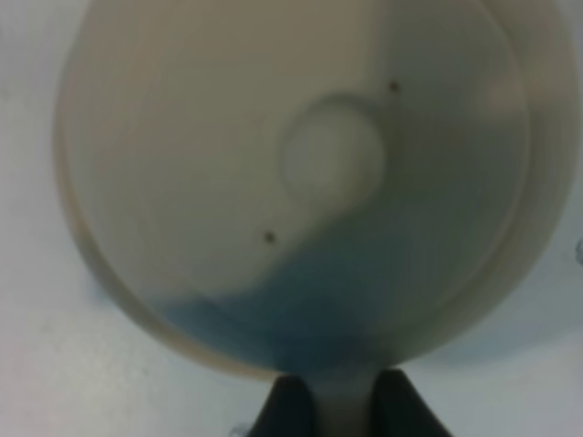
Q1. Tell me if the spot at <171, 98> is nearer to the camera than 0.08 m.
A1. no

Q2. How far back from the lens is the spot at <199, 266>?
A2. 0.155 m

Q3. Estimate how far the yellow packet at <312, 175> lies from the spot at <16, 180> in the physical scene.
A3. not visible

